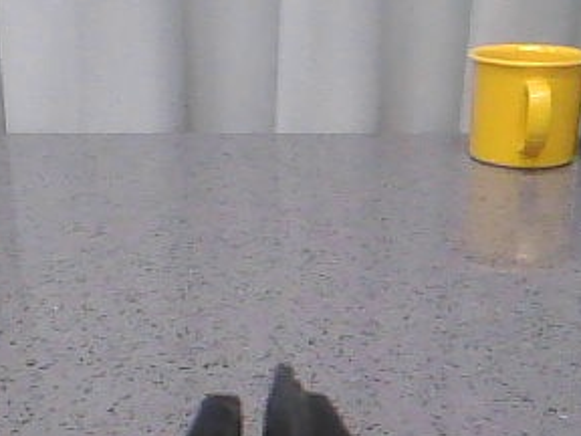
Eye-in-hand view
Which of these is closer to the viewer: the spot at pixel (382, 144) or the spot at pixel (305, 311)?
The spot at pixel (305, 311)

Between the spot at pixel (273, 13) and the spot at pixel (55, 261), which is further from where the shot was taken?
The spot at pixel (273, 13)

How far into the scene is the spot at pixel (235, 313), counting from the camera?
16.0 in

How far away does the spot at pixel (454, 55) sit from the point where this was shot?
28.4 in

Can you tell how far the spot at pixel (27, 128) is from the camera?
28.2 in

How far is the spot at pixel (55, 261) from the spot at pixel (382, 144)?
11.5 in

